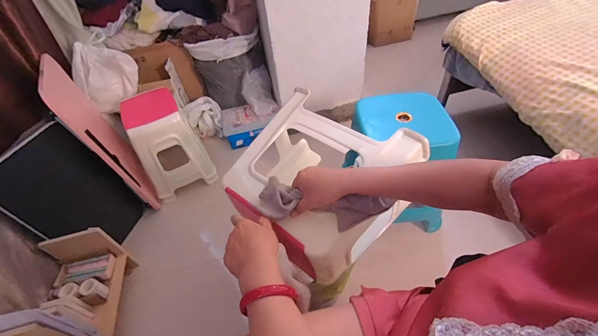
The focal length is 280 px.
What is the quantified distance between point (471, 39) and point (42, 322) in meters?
1.474

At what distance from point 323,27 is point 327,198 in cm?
92.8

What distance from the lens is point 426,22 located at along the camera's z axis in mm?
2027

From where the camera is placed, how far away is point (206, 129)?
141.4 centimetres

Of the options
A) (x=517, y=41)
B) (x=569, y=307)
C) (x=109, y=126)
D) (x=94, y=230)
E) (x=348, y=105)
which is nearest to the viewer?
(x=569, y=307)

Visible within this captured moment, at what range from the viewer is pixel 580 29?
0.930 metres

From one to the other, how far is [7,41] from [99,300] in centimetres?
84.2

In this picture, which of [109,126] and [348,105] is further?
[348,105]

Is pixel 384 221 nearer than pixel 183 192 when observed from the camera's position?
Yes

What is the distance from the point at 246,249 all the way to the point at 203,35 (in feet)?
3.732

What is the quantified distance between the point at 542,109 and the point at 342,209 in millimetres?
786

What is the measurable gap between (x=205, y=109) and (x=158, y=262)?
738 mm

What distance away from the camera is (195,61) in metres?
1.299

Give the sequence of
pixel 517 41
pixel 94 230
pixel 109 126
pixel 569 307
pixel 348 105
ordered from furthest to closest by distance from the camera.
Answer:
pixel 348 105 > pixel 109 126 > pixel 517 41 > pixel 94 230 > pixel 569 307

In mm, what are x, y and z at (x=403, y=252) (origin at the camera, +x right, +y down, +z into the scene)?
(366, 297, 982)

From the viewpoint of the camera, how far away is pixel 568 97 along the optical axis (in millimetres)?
809

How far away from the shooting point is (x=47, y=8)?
1.068 m

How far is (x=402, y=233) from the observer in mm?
996

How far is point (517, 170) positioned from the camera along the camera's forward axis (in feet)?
1.134

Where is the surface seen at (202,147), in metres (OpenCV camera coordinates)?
(-0.410, -0.087, 1.181)

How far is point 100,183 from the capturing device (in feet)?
3.432

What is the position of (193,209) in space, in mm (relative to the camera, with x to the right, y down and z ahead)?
(-437, 171, 1161)

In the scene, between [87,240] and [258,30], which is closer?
[87,240]
